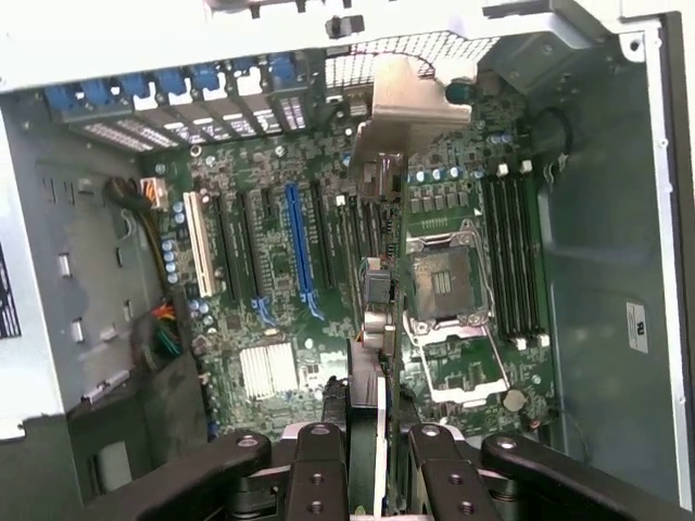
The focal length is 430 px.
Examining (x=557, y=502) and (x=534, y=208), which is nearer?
(x=557, y=502)

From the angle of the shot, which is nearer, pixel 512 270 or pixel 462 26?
pixel 462 26

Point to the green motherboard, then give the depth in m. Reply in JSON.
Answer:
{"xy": [234, 316], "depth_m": 0.362}

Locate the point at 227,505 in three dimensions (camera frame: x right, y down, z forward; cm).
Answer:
(-2.6, 5.3, 9.3)

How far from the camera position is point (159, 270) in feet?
1.167

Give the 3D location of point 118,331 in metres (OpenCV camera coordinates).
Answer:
(-0.153, 0.045, 0.286)

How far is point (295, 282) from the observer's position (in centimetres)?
36.3

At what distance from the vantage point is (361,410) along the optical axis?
129 millimetres

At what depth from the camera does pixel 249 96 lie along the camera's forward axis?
0.826 ft

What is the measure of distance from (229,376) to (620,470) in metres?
0.305

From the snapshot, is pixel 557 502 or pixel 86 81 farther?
pixel 86 81

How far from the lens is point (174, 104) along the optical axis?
24.8 cm

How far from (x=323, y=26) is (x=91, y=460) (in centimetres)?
25.7

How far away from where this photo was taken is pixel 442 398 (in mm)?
326

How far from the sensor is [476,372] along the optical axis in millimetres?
375

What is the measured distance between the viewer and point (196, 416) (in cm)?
32.9

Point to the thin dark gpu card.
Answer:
(375, 293)

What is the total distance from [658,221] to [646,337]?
0.236ft

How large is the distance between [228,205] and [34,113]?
149mm
